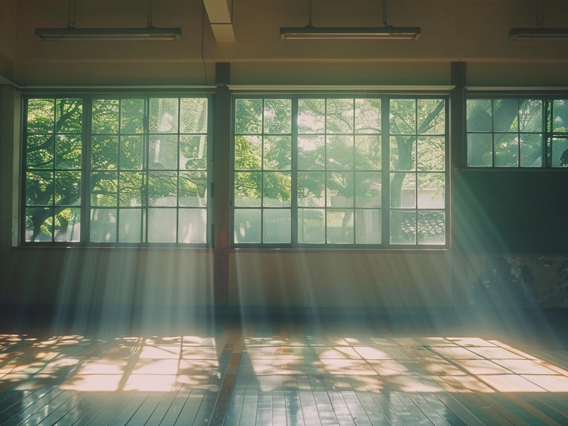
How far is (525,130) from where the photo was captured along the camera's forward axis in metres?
6.55

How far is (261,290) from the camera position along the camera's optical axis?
647 centimetres

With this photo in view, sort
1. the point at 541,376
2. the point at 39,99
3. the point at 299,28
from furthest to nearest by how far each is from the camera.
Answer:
the point at 39,99 → the point at 299,28 → the point at 541,376

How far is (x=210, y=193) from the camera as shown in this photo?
6.59m

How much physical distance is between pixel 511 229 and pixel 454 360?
2.76 metres

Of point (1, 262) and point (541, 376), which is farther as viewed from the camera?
point (1, 262)

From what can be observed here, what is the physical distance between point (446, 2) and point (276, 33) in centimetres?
219

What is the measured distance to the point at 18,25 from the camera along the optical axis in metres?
6.51

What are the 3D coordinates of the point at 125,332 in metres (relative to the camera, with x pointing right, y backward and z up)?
(-1.71, -5.44, -1.29)

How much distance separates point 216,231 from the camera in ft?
21.3

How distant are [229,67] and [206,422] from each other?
189 inches

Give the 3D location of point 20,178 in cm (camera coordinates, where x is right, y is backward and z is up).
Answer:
(-347, -664, 45)

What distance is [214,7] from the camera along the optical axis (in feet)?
17.8

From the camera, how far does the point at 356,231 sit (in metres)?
6.59

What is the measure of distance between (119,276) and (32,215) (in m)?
1.44

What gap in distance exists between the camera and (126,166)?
6.61 metres

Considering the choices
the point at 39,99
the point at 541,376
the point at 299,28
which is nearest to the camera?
the point at 541,376

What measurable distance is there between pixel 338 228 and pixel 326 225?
157mm

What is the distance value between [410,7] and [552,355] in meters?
4.40

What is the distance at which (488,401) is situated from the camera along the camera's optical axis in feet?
10.7

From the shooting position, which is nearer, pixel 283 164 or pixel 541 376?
pixel 541 376

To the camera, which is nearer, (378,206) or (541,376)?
(541,376)

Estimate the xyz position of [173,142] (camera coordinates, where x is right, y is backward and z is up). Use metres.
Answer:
(-1.45, -6.63, 0.92)
